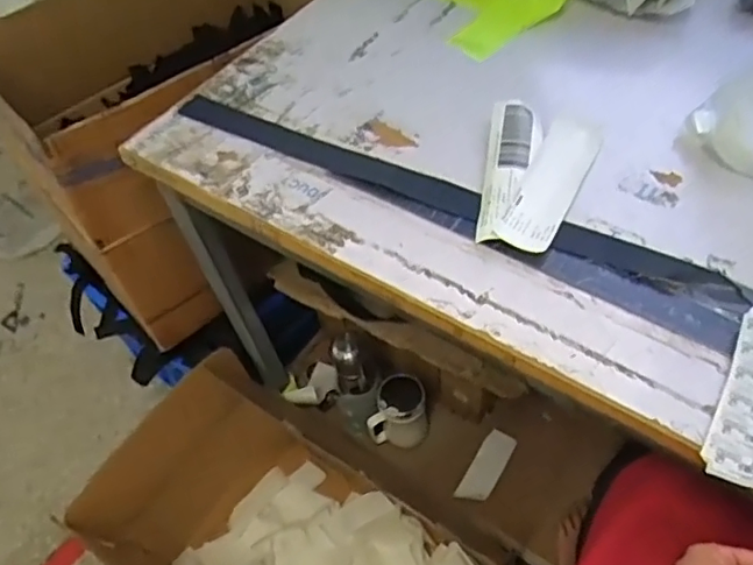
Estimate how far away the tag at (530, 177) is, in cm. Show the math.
Edge pixels: (558, 117), (532, 253)
True size ≈ 14.3 cm
Apparent size = √((558 − 532)² + (253 − 117)²) = 138 px
Focal length ≈ 660 px
Distance = focal length × true size / apparent size = 660 × 14.3 / 138 = 68.4 cm
